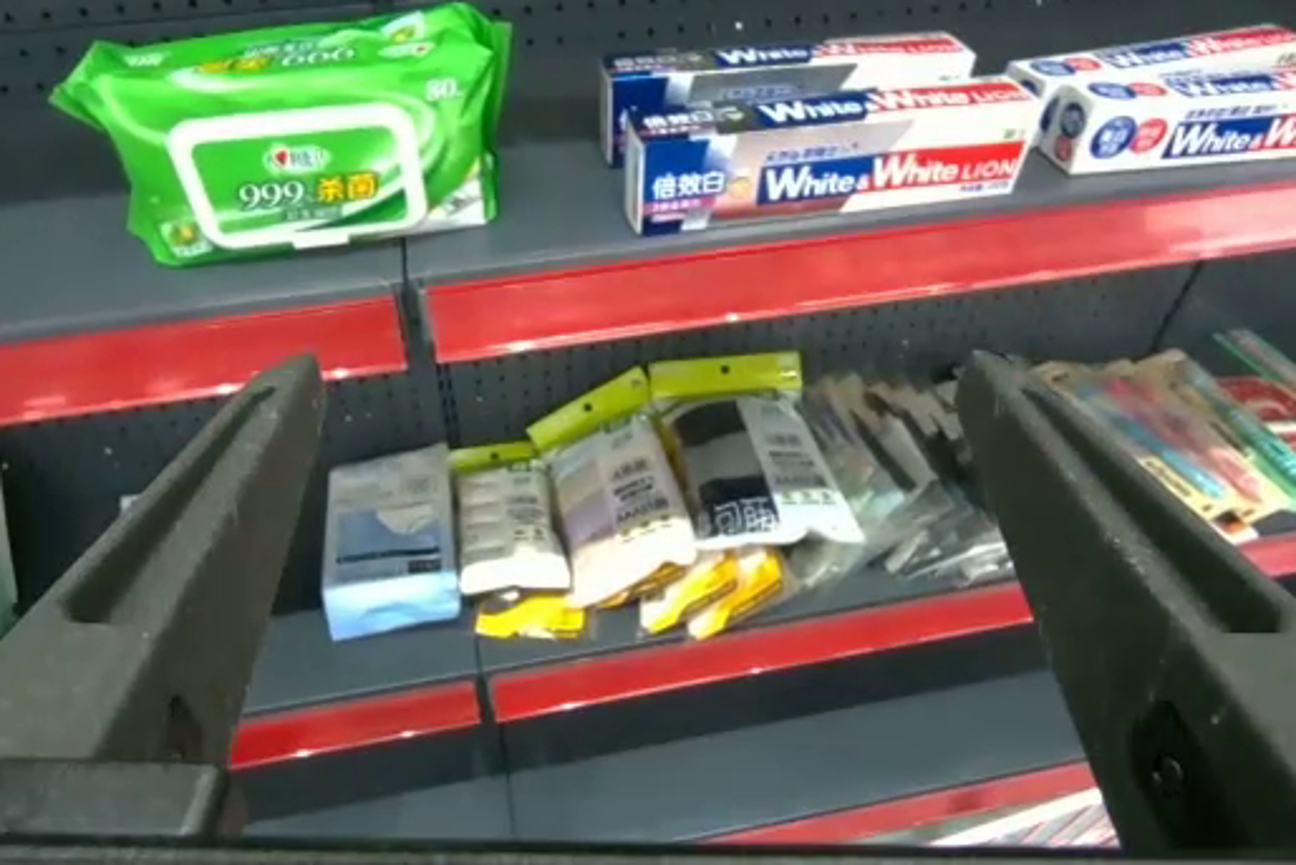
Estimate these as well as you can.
<question>Suppose the planner flips the frame vertically. Which side, left or right, holds the green wipes pack?</question>
<answer>left</answer>
<question>Suppose the right side of the image were blacked out. Would the green wipes pack be hidden?</question>
<answer>no</answer>
